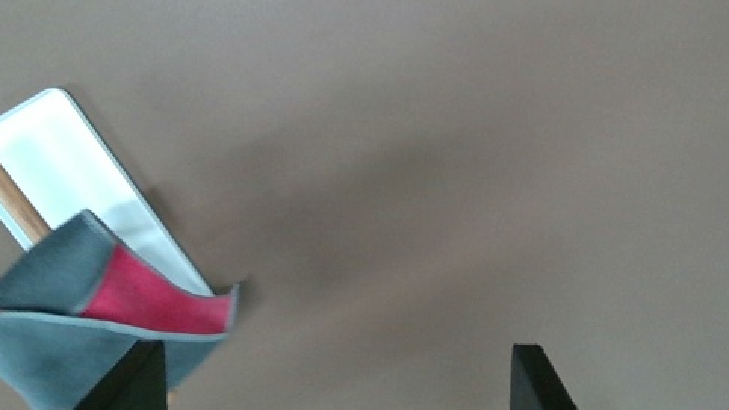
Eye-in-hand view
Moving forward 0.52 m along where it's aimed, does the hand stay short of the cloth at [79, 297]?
no
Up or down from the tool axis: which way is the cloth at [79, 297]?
down
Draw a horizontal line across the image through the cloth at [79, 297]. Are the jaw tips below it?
yes
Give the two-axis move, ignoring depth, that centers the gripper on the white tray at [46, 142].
0.263 m to the left, 0.027 m up
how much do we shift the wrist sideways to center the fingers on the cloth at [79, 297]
0.188 m to the left
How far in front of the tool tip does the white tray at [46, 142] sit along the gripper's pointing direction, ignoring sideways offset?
0.317 m
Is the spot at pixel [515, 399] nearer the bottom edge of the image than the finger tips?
yes
